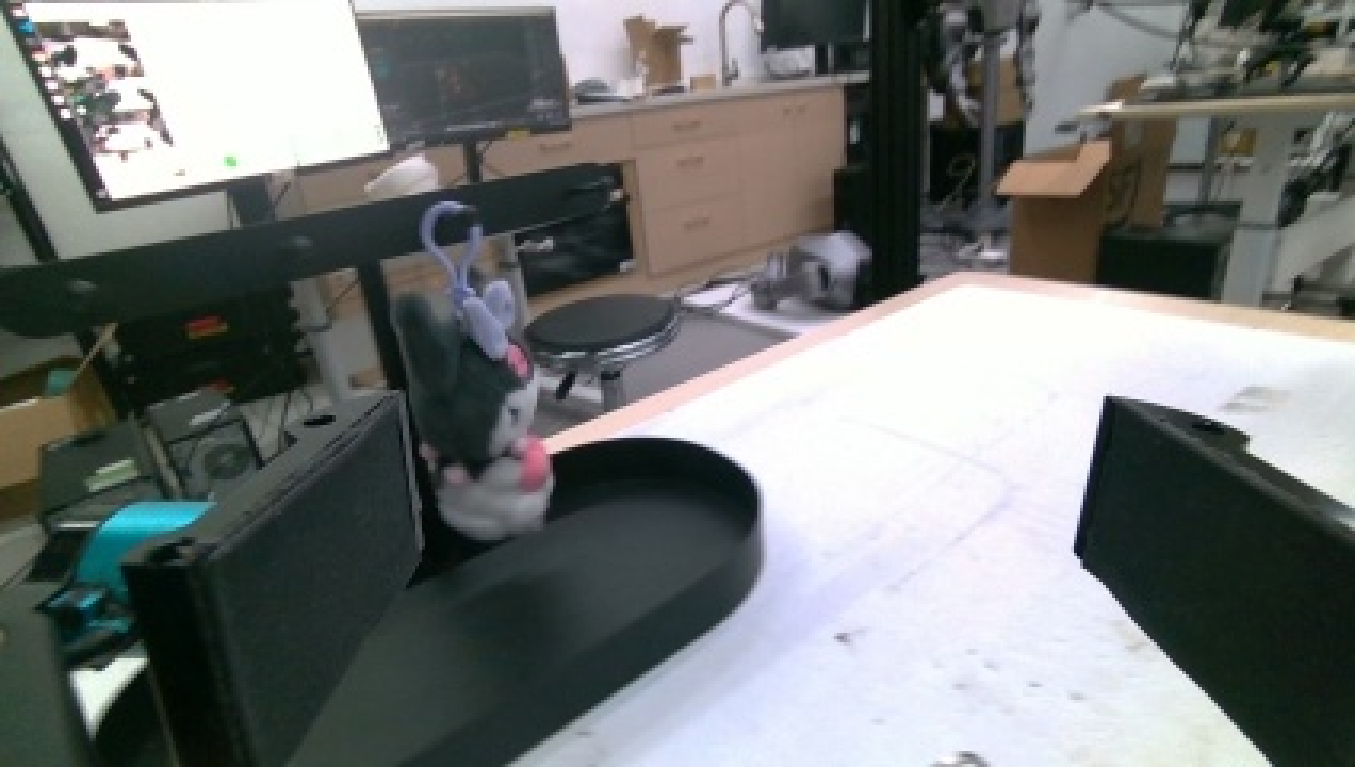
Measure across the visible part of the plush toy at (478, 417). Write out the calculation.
Physical span ≈ 16.9 cm
Edge pixels: (437, 207), (503, 539)
Apparent span = sqrt((503 - 437)^2 + (539 - 207)^2) = 338 px
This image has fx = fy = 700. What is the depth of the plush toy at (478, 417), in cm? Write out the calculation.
Depth = focal length * physical span / apparent span = 700 * 16.9 / 338 = 35.0 cm
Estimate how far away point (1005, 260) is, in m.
3.229
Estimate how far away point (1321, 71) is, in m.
1.674
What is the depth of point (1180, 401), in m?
0.456
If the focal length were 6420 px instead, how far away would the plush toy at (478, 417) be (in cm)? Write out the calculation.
Depth = focal length * physical span / apparent span = 6420 * 16.9 / 338 = 321.0 cm
